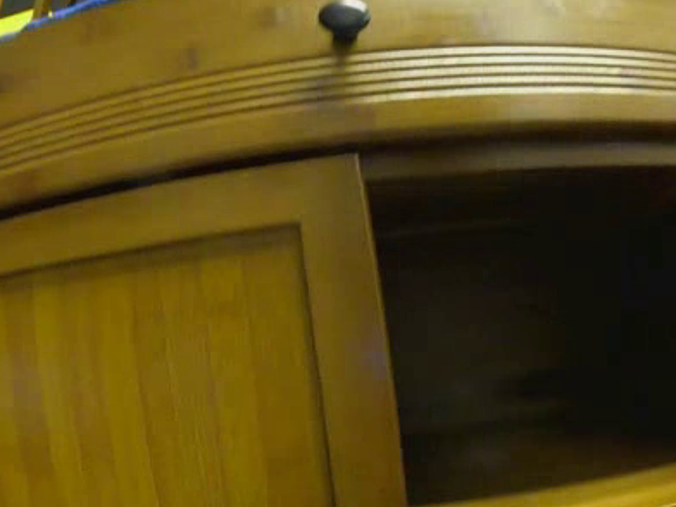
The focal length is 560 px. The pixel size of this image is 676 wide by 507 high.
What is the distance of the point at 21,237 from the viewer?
273 millimetres

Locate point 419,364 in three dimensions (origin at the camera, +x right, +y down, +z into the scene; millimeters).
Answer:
(92, 138, 593)

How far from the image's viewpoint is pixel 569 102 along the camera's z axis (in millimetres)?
272

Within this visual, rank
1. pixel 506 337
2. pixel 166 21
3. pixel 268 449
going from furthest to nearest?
1. pixel 506 337
2. pixel 166 21
3. pixel 268 449

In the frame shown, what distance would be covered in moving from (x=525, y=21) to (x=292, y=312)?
232 millimetres

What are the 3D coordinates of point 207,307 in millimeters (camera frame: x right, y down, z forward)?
(-64, 29, 263)

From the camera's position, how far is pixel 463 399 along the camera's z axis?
1.920 feet

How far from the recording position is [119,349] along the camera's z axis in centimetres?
26.1

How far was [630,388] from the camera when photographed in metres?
0.533

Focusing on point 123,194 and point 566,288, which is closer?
point 123,194

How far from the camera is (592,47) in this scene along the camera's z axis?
280 mm

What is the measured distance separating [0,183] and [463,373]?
19.75 inches

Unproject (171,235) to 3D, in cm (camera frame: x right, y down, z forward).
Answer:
(-8.3, -1.2, 26.9)

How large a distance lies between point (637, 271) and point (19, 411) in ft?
1.861

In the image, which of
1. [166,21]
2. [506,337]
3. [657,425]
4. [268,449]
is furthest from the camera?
[506,337]

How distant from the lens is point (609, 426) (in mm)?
471

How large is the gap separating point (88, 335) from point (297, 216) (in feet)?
0.420

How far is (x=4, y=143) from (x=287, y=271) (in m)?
0.200

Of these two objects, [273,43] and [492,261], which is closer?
[273,43]

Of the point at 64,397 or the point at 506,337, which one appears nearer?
the point at 64,397

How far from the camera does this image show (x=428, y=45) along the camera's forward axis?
0.933ft

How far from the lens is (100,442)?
0.823ft

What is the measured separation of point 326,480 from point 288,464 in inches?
0.80
